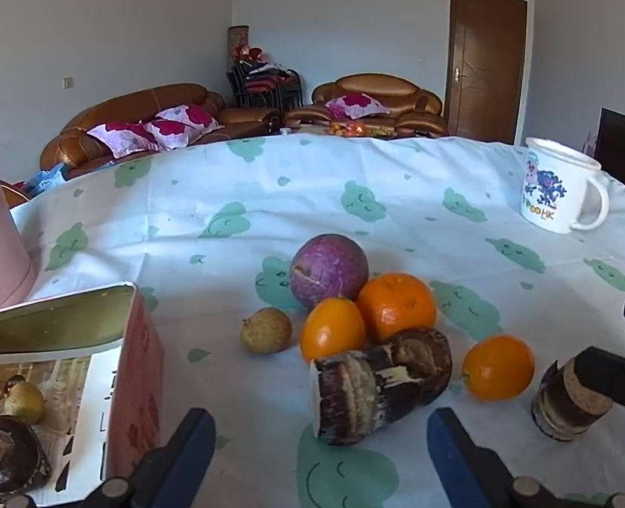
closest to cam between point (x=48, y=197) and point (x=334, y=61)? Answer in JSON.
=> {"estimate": "point (x=48, y=197)"}
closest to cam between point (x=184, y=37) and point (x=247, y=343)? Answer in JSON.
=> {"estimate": "point (x=247, y=343)"}
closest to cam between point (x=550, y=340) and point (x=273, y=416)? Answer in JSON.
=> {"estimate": "point (x=273, y=416)"}
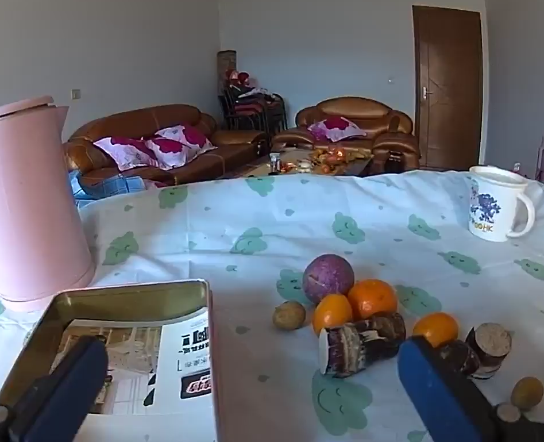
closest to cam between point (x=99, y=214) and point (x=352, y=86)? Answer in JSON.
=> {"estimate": "point (x=99, y=214)"}
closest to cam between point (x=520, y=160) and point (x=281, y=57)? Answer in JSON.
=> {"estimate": "point (x=520, y=160)"}
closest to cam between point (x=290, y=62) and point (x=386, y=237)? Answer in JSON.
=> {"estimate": "point (x=386, y=237)"}
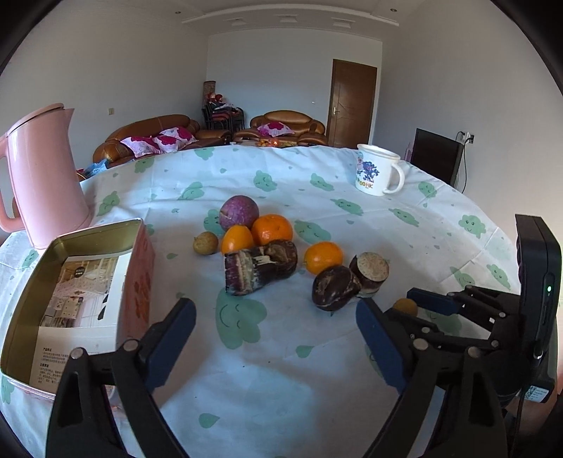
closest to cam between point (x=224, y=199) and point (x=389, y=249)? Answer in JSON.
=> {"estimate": "point (x=389, y=249)"}
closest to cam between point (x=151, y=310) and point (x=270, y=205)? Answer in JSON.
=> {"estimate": "point (x=151, y=310)"}
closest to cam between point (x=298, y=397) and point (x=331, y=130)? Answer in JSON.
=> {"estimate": "point (x=298, y=397)"}
